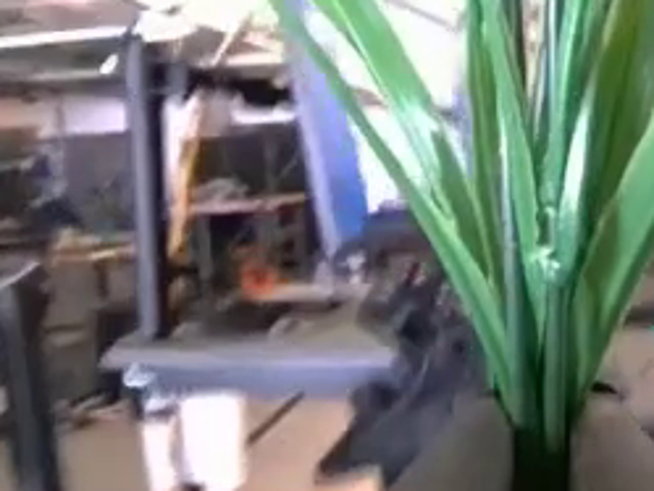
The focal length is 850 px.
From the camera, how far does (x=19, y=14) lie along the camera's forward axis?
16.981ft

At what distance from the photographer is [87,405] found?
446.4 cm

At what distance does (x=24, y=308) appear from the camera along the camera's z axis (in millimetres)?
2471

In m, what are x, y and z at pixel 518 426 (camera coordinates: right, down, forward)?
(0.022, 0.020, 0.092)

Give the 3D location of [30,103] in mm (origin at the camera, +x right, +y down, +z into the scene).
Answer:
(-1623, -782, 5010)

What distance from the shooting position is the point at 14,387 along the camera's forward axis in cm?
245.0

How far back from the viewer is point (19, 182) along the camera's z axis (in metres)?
4.205

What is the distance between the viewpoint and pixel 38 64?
16.817ft

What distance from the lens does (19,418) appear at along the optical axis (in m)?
2.447

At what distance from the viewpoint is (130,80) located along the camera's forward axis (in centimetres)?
115.8

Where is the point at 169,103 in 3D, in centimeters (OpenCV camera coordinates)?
(-20.3, -18.6, 117.0)

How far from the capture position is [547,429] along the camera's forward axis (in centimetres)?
9.1

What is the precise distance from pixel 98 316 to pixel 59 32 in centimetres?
168.6

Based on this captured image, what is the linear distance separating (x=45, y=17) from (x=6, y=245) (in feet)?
5.478
